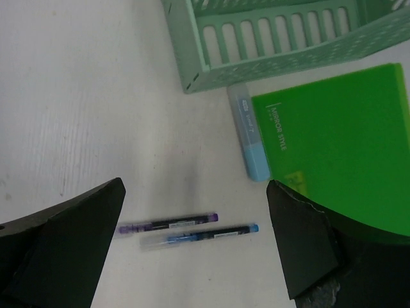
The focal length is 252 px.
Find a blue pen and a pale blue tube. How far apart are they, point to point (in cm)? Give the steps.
Blue pen: pixel (202, 234), depth ≈ 29.1 cm
Pale blue tube: pixel (249, 131), depth ≈ 29.3 cm
Offset across the image ≈ 13.2 cm
Depth offset = 29.3 − 29.1 = 0.2 cm
Total distance = √(offset across the image² + depth offset²) = √(13.2² + 0.2²) = 13.2 cm
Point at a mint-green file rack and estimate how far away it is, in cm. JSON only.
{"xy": [281, 32], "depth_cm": 31.3}
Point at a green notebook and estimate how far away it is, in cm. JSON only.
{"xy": [346, 141], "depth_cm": 33.9}
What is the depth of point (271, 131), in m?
0.307
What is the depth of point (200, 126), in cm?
29.3
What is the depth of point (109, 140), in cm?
26.9
